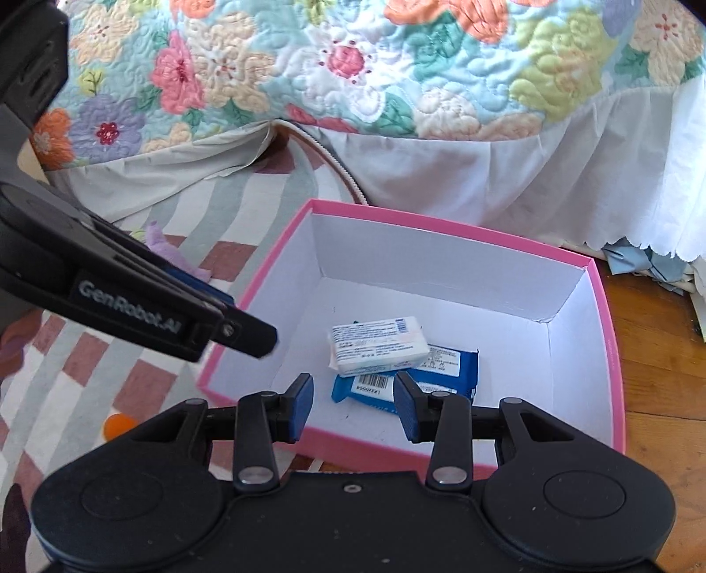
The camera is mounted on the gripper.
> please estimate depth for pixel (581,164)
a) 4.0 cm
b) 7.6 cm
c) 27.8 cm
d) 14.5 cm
c
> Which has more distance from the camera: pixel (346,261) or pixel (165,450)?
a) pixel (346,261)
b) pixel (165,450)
a
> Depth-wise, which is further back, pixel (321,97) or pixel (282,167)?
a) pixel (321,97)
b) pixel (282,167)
b
